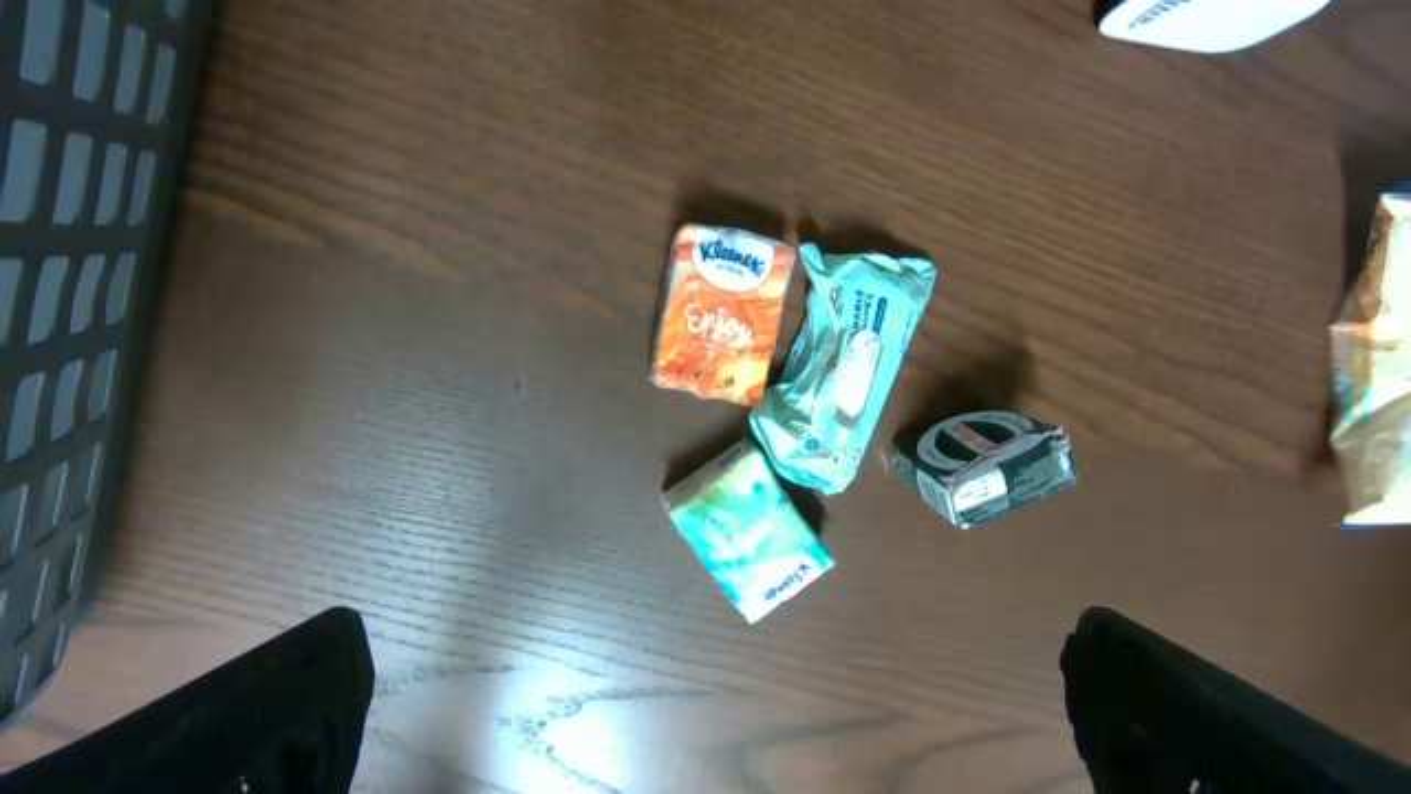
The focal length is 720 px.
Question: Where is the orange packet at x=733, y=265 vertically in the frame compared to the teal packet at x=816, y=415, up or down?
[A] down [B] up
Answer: [B]

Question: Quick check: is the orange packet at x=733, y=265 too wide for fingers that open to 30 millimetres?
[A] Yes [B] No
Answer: [A]

